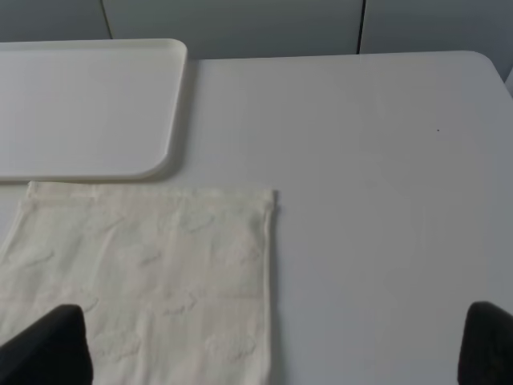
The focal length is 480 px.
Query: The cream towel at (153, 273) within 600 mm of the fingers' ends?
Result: Yes
